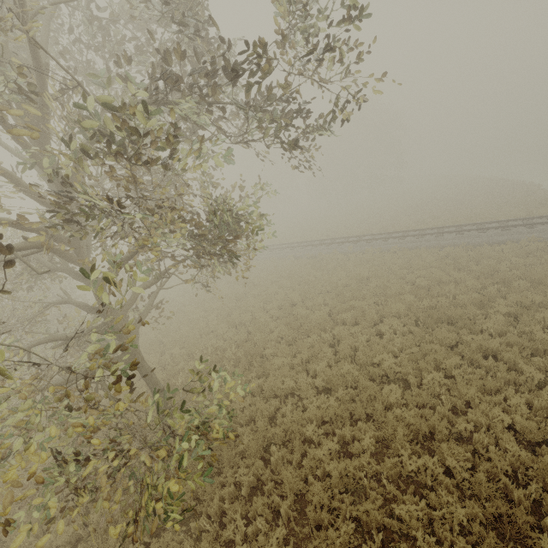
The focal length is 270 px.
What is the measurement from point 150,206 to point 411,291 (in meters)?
12.8

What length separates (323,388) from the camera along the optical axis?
30.6 feet

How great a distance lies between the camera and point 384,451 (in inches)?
268

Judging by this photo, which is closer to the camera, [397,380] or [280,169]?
[397,380]

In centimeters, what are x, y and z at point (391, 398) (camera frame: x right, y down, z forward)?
(332, 351, 773)

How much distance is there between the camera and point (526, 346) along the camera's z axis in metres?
8.62

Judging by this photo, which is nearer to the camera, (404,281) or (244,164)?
(404,281)

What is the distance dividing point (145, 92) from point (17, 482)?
5.32 meters

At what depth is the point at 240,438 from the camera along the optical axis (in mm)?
7934

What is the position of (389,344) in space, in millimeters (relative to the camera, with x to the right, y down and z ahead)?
(4269, 2618, 10156)

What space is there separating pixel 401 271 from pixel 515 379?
8.67 meters

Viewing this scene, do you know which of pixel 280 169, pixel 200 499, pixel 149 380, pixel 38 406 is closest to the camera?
pixel 38 406

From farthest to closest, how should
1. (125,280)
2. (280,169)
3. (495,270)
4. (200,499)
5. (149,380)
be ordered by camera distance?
(280,169) → (125,280) → (495,270) → (149,380) → (200,499)

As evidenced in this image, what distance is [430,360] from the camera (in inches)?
347

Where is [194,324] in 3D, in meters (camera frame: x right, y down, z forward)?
(-4.44, 2.81, 15.37)

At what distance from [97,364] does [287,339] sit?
25.2 feet

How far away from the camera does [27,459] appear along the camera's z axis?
477 centimetres

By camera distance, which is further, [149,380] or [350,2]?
[149,380]

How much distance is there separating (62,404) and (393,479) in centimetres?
789

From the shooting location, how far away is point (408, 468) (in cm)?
587

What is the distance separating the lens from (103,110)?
595cm

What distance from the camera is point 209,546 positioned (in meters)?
5.38
